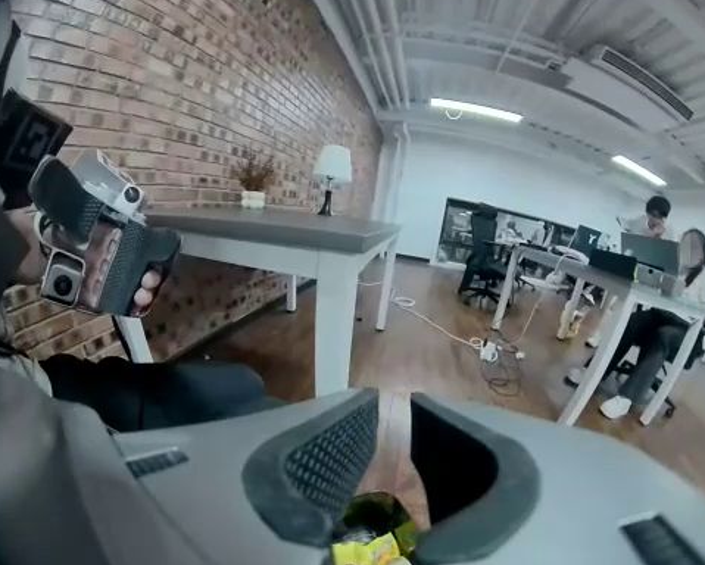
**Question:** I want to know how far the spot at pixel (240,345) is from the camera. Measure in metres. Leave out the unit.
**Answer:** 1.220

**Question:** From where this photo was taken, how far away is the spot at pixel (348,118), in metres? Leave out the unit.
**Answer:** 2.192

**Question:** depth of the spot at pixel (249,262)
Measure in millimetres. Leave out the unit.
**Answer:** 343

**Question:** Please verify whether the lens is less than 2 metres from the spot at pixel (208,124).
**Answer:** yes

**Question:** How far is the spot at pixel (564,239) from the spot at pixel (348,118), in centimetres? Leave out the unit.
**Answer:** 435.2

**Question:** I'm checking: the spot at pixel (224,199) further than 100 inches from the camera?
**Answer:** no

